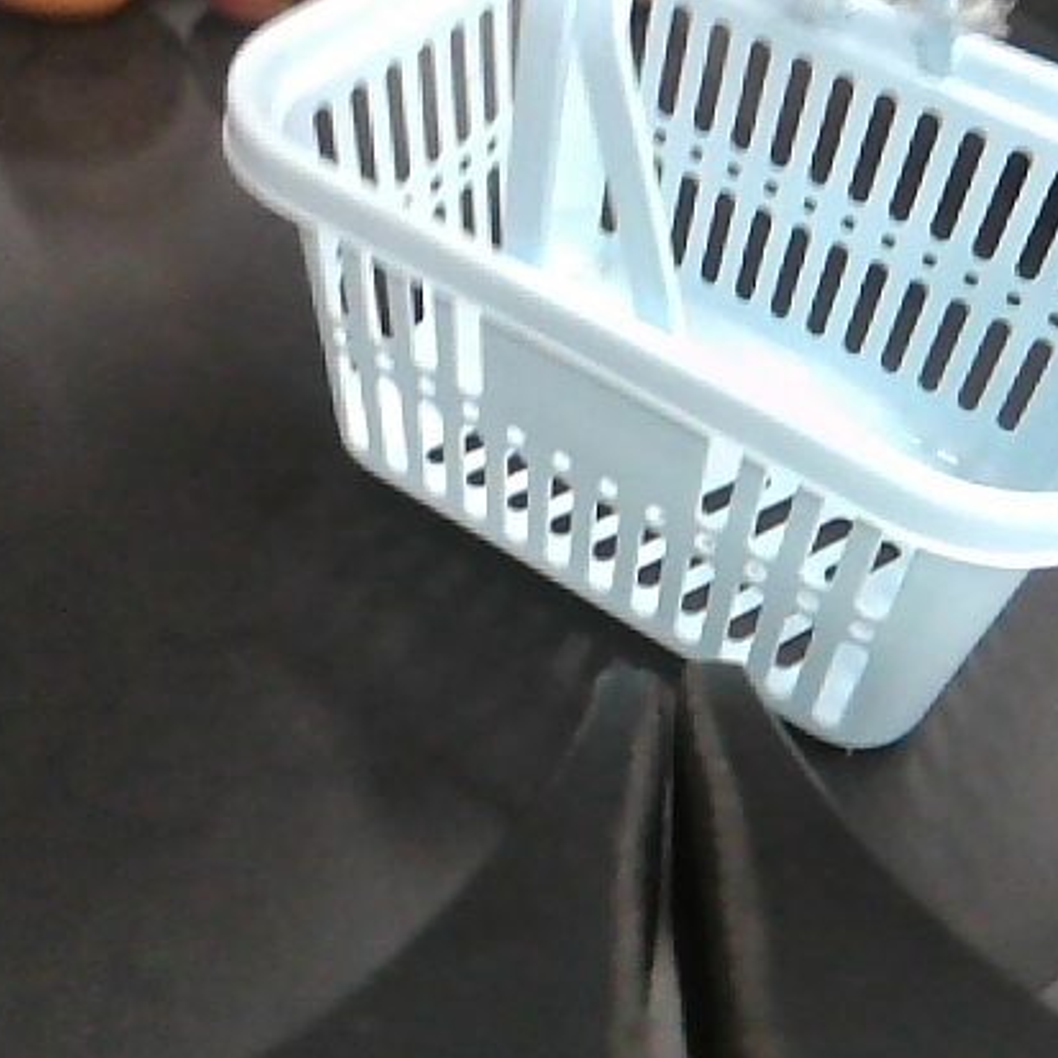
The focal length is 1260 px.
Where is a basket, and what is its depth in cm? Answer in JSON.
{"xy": [795, 311], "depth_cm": 50.5}
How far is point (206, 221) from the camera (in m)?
0.532
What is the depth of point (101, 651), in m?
0.390
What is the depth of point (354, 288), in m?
0.358
